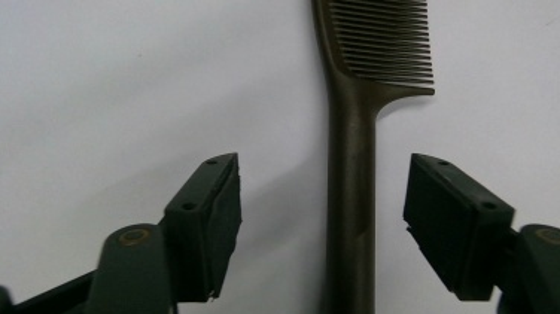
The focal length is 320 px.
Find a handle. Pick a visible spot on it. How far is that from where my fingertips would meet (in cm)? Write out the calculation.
Where the fingertips would meet: at (332, 184), depth ≈ 11.2 cm
Handle: at (353, 115), depth ≈ 12.5 cm
Ahead = object depth - fingertip depth = 12.5 - 11.2 = 1.3 cm
Right of the fingertips ≈ 0.9 cm
Down from the fingertips ≈ -2.6 cm
Total distance = sqrt(ahead^2 + right^2 + down^2) = sqrt(1.3^2 + 0.9^2 + (-2.6)^2) = 3.0 cm
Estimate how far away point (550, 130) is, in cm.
14.7
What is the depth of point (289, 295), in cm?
13.4
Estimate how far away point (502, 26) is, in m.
0.147
